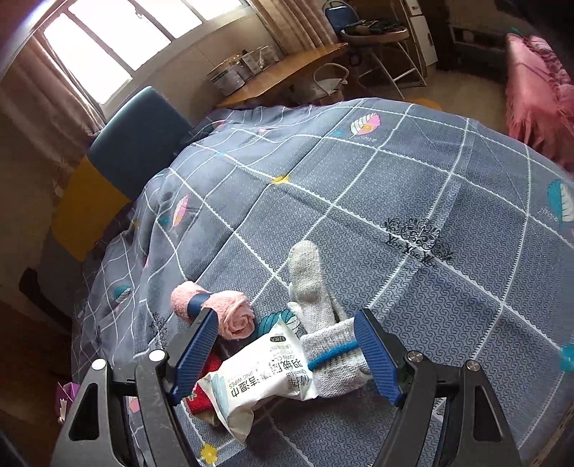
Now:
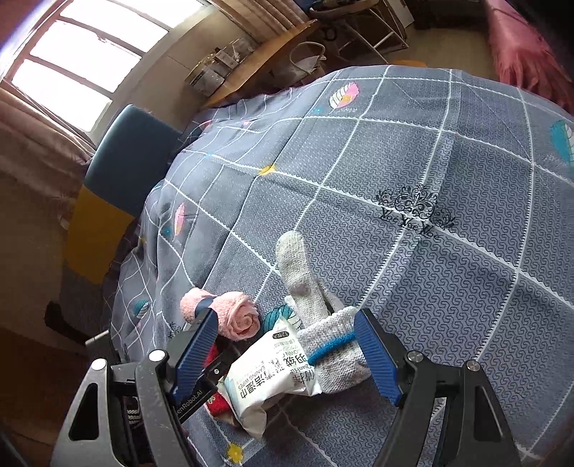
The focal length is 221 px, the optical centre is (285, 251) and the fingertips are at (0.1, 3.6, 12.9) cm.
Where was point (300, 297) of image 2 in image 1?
[308, 304]
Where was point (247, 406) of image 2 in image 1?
[238, 405]
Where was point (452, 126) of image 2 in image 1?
[461, 171]
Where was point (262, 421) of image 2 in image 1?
[248, 423]
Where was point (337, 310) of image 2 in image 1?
[344, 319]
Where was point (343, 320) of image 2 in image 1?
[349, 329]
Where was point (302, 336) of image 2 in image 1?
[307, 340]
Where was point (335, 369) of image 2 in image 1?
[337, 373]
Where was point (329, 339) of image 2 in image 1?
[335, 345]
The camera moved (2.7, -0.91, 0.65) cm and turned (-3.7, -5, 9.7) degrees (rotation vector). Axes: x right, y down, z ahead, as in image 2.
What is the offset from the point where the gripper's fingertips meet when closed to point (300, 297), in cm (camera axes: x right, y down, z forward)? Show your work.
Match in image 1: (308, 304)
Lens distortion: small
With the camera's turn undone = (308, 304) rotated by (3.7, 5, -9.7) degrees = (335, 284)
Parallax in x = 335 - 300 = 35 px
Pixels from centre = 335 - 285 = 50 px
Depth = (focal length · move right - pixels from centre · move ahead) / parallax = (221 · 2.7 - 50 · 0.65) / 35 = (596.7 - 32.5) / 35 = 564.2 / 35 = 16.1 cm
Right of the camera = (x - centre x) · depth / focal length = (300 - 285) · 16.1 / 221 = 1.1 cm
Down from the camera = (y - centre y) · depth / focal length = (297 - 251) · 16.1 / 221 = 3.4 cm
Offset = (right, down, depth) - fingertips = (1.1, 3.4, 16.1) - (0.1, 3.6, 12.9) = (1.0, -0.2, 3.2) cm
Between the fingers? no
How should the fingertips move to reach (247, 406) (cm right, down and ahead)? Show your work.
Match in image 1: (238, 405)
Lens distortion: too large to triangulate
Estimated depth ≈ 14.8 cm
Right of the camera ≈ -3.1 cm
Down from the camera ≈ 12.8 cm
Offset = (right, down, depth) - fingertips = (-3.1, 12.8, 14.8) - (0.1, 3.6, 12.9) = (-3.2, 9.2, 1.9) cm
Between the fingers? no
